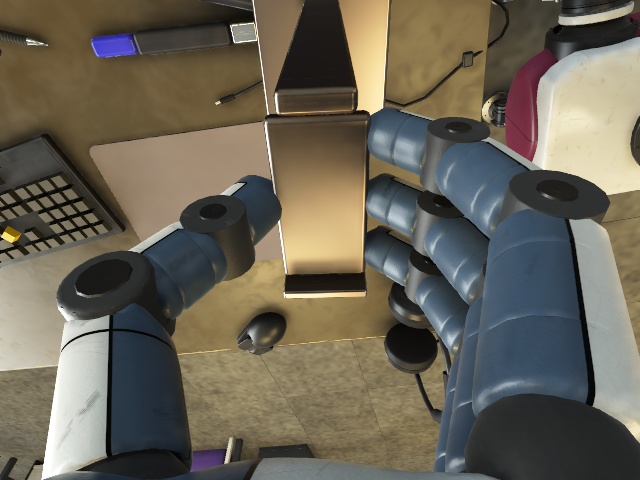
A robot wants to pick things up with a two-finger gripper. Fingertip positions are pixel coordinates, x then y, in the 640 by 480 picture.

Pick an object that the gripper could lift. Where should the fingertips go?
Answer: [[251, 313], [285, 333]]

